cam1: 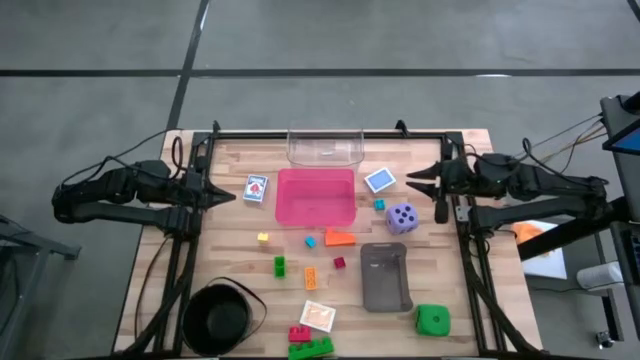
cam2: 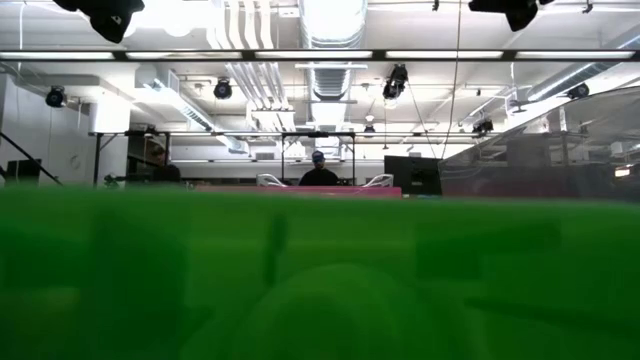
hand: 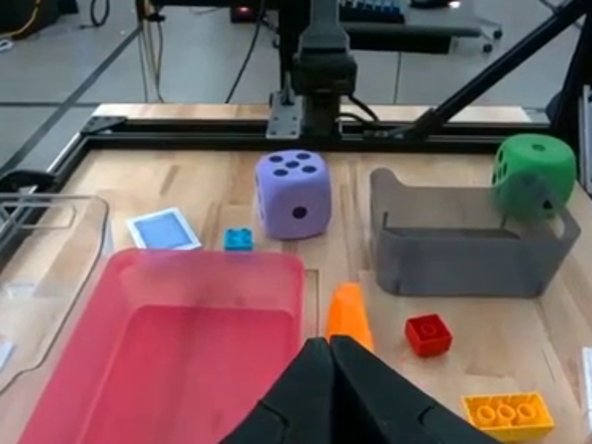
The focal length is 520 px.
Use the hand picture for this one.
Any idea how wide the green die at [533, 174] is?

0.097 m.

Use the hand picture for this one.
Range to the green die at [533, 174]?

0.597 m.

